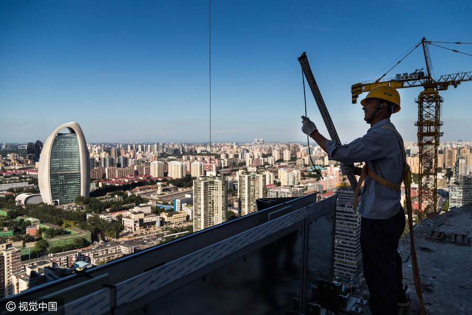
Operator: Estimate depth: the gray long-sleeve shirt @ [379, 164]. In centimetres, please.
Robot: The camera is 256.1cm from the gray long-sleeve shirt @ [379, 164].
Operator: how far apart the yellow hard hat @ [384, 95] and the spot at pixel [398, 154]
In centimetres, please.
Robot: Somewhere around 46.2cm.
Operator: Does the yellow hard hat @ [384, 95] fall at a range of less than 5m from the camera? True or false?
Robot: True.
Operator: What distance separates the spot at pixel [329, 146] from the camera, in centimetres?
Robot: Roughly 250.7cm.
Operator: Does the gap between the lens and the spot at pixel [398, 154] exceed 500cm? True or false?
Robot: False.
